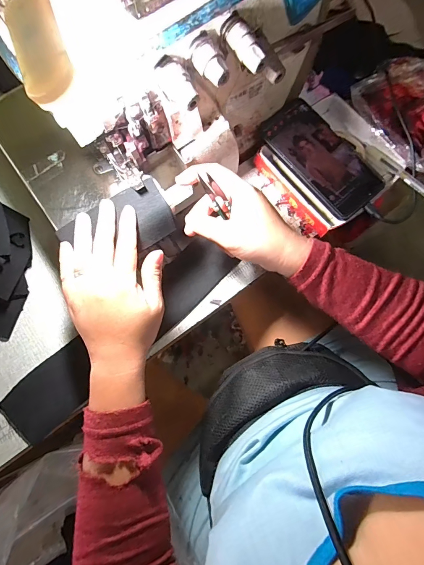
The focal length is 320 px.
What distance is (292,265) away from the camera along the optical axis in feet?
0.969

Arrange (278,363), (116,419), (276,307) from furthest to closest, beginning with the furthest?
(276,307)
(278,363)
(116,419)

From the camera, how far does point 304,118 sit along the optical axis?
426mm

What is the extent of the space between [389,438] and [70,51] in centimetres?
35.1

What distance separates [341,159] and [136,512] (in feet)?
1.473

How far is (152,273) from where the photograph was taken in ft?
1.029

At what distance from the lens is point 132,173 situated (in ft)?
1.065

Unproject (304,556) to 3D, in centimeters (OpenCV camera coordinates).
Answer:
(5.8, 17.2, 20.1)

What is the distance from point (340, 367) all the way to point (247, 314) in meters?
0.192

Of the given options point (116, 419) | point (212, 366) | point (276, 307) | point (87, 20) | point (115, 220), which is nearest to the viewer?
point (87, 20)

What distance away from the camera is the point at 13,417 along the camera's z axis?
39.2cm

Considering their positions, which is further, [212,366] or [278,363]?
[212,366]

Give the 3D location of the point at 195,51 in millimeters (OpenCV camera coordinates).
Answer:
(-13, -182, 253)

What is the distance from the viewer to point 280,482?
9.89 inches

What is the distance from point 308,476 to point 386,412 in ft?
0.249

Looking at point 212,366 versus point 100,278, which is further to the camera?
point 212,366

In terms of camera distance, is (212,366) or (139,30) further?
(212,366)

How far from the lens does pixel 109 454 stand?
28.1 cm

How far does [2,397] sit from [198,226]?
1.067 ft

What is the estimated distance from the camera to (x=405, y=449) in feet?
0.678

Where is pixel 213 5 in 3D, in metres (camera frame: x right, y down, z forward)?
(0.001, -0.213, 0.245)

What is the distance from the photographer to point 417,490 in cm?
18.6

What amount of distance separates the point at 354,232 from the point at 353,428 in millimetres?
821
